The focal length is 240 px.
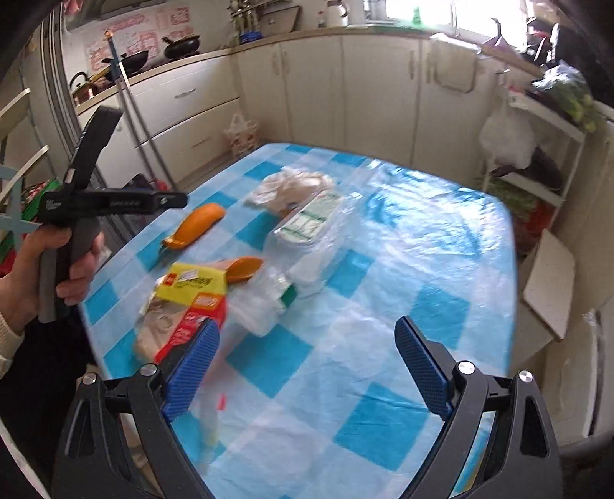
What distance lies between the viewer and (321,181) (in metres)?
0.267

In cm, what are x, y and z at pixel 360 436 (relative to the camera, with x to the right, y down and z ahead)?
(3.8, 12.7, 13.0)

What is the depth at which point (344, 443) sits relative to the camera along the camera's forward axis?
0.127m

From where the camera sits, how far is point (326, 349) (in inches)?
7.17

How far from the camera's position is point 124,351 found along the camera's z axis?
7.08 inches

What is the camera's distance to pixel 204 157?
1262mm

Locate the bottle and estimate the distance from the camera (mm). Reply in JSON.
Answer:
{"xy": [311, 246], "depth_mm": 187}

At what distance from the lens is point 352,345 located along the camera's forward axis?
182 millimetres

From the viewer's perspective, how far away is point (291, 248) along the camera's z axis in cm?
18.9

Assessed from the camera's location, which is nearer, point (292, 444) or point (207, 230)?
point (292, 444)

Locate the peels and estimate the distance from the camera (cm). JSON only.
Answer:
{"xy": [200, 225], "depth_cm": 28.1}

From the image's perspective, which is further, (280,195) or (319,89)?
(319,89)

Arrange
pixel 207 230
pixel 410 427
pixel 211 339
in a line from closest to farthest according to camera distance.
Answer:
1. pixel 211 339
2. pixel 410 427
3. pixel 207 230

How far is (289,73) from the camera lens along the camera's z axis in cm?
98.5

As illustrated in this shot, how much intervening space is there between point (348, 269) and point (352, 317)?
5.4 centimetres

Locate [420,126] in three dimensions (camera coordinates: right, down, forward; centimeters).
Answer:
(49.9, -58.1, 84.1)

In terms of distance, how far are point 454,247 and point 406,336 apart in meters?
0.193

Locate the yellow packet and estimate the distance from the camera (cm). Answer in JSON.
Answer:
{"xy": [192, 282], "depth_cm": 19.9}

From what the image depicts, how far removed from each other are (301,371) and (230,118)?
5.114 feet

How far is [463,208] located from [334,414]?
0.304 meters
